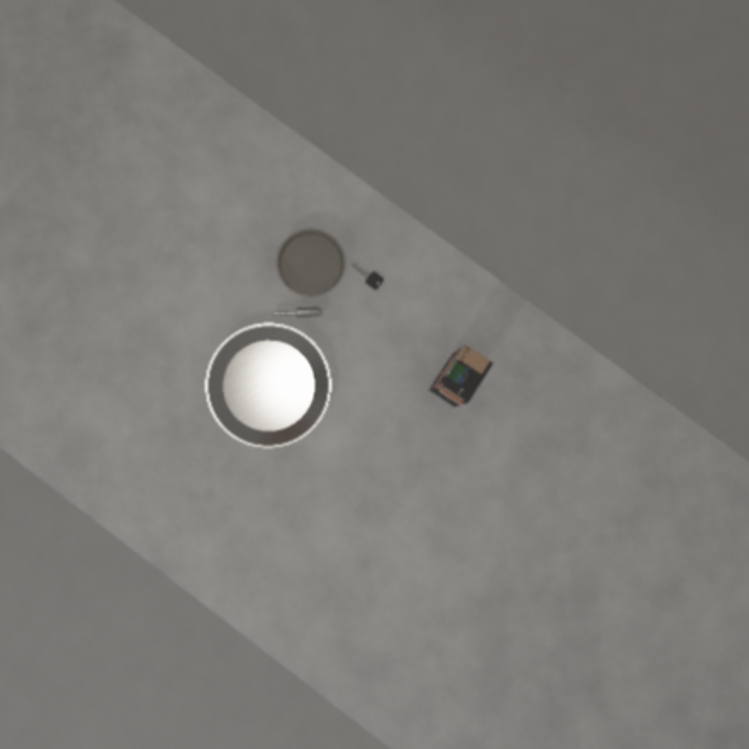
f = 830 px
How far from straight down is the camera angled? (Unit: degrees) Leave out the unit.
8

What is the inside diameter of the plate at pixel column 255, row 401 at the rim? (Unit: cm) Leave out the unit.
15.2

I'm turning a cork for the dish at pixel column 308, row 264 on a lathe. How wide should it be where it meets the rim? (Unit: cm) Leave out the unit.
8.3

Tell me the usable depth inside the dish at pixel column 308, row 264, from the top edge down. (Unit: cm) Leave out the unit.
1.1

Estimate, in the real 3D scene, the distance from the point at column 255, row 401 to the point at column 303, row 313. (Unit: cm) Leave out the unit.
12.7

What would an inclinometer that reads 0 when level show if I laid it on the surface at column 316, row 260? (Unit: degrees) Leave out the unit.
0

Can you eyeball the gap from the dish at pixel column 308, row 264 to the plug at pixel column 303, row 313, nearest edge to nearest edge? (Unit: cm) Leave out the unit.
1.3

